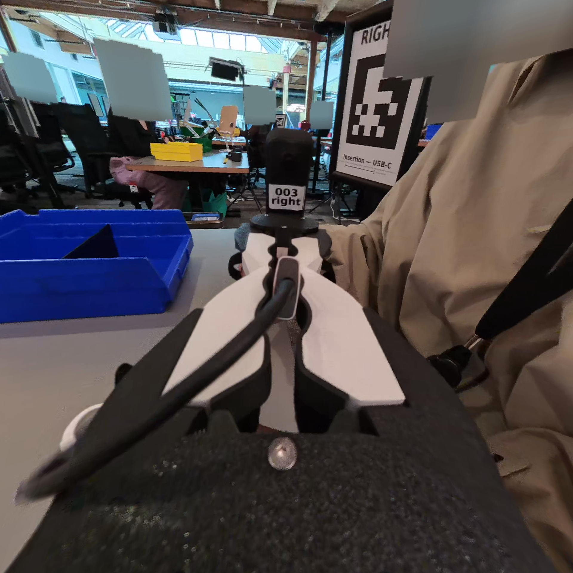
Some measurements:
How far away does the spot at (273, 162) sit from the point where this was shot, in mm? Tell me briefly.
The camera is separated from the spot at (273, 162) by 232 mm.
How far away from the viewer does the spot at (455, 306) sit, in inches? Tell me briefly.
Along the camera's viewing axis, the spot at (455, 306) is 9.8 in out.
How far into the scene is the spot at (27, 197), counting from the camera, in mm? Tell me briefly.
The spot at (27, 197) appears at a camera distance of 2888 mm.
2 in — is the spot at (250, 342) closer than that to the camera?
No
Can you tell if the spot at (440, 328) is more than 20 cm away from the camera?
Yes
